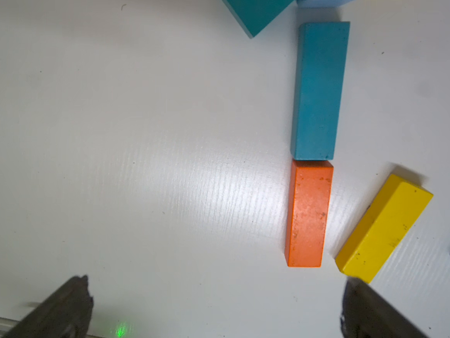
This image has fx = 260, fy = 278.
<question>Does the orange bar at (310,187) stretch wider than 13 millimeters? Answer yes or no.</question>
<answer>yes</answer>
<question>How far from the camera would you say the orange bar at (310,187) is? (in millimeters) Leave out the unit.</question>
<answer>203</answer>
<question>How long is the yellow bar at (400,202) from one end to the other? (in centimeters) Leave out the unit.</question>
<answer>9</answer>
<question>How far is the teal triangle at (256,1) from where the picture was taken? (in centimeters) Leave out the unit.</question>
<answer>15</answer>
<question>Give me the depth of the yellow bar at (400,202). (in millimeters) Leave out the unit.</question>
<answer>204</answer>
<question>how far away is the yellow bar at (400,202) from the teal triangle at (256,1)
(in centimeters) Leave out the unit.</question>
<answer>18</answer>
